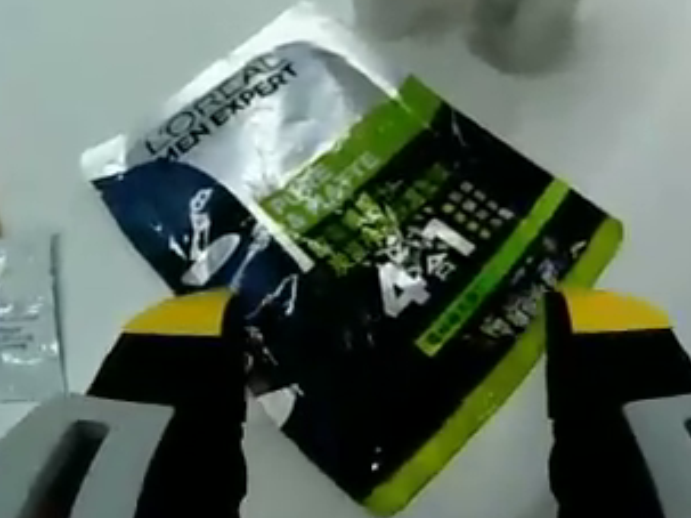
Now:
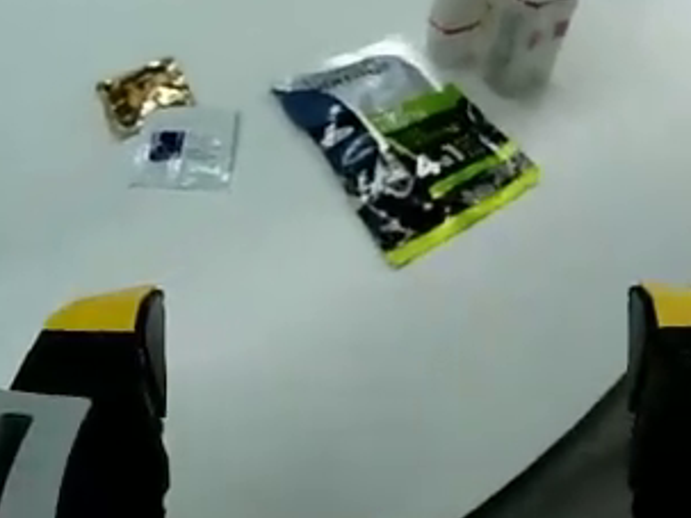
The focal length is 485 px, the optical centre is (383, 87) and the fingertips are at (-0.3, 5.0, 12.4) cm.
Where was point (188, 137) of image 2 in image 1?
out of view
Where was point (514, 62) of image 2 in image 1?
[525, 10]
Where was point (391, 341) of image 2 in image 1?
out of view
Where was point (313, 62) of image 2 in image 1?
[162, 105]
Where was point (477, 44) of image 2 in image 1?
out of view
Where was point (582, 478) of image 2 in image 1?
out of view
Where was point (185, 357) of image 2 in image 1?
out of view
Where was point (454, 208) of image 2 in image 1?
[477, 367]
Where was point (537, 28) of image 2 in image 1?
out of view
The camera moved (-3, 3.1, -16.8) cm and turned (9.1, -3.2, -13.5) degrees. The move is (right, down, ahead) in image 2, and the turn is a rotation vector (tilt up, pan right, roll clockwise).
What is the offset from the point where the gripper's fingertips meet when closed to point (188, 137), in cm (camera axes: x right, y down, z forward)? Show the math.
In image 1: out of view, so can't triangulate
Depth ≈ 28.8 cm
Right of the camera ≈ -12.4 cm
Down from the camera ≈ 3.1 cm
From the fingertips = (right, down, depth) − fingertips = (-12.4, 3.1, 28.8) − (-0.3, 5.0, 12.4) = (-12.1, -1.9, 16.4) cm
If I closed now, would that point be between the fingertips? no
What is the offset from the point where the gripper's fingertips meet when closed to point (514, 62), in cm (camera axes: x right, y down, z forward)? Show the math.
In image 1: (525, 10)
Lens distortion: small
Corrected for the turn = (525, 10) rotated by (-9.1, 3.2, 13.5) degrees = (559, 125)
Disparity in y = 125 − 62 = 63 px
Pixels from centre = 125 − 87 = 38 px
Depth = (focal length × move down − pixels from centre × move ahead) / disparity = (485 × 3.1 − 38 × (-16.8)) / 63 = (1503.5 − (-638.4)) / 63 = 2141.9 / 63 = 34.0 cm
Right of the camera ≈ 9.4 cm
Down from the camera ≈ -1.8 cm
From the fingertips = (right, down, depth) − fingertips = (9.4, -1.8, 34.0) − (-0.3, 5.0, 12.4) = (9.7, -6.8, 21.6) cm
If I closed now, would that point be between the fingertips? no
